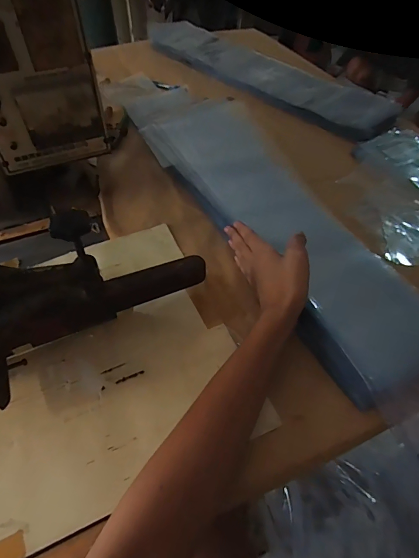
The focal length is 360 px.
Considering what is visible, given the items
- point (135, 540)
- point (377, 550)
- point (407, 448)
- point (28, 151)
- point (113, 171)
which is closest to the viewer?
point (135, 540)

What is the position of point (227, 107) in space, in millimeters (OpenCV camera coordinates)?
(33, -306, 640)

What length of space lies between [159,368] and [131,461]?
9.7 cm

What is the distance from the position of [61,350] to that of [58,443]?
0.335 feet

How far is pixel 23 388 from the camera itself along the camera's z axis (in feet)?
1.249

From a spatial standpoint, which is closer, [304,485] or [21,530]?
[21,530]

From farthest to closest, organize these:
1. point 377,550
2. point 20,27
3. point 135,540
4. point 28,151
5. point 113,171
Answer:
point 377,550
point 113,171
point 28,151
point 20,27
point 135,540

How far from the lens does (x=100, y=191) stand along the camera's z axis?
592 millimetres

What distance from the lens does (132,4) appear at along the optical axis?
1.835 meters

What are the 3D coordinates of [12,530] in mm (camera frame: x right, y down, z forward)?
(-167, 214, 303)

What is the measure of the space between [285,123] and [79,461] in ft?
2.093

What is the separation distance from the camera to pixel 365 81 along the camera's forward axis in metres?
2.297

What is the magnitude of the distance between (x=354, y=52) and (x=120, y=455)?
268.3 cm

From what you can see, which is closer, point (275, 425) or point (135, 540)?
point (135, 540)

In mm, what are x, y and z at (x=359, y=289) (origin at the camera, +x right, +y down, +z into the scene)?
(182, 13, 433)

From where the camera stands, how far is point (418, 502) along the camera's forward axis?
1.025 m

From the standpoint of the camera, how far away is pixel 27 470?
33.1cm

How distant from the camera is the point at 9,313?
12.79 inches

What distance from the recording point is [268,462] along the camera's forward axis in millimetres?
340

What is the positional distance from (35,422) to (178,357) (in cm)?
15.7

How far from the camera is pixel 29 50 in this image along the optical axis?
0.414m

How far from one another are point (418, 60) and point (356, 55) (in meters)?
0.368

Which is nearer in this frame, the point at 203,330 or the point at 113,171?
the point at 203,330
